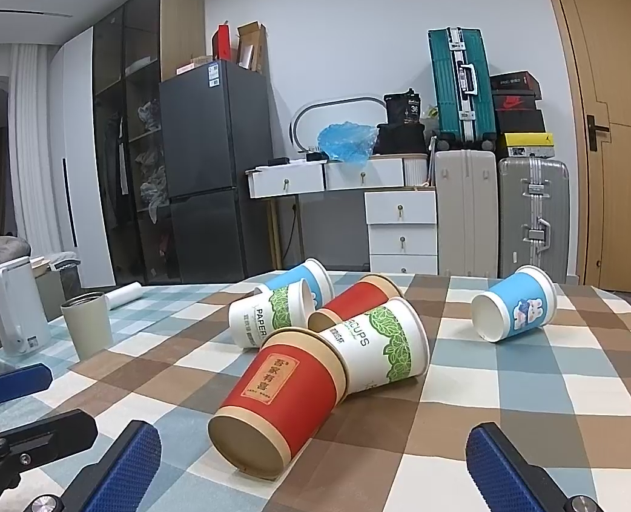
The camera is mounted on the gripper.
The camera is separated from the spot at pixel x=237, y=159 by 211.7 centimetres.
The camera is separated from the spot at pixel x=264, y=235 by 238.0 centimetres.
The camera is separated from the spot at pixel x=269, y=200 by 239.1 centimetres.
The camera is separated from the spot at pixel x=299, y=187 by 208.4 centimetres.
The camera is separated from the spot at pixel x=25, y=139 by 255.1 centimetres.
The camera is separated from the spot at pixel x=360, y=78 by 213.7 centimetres.
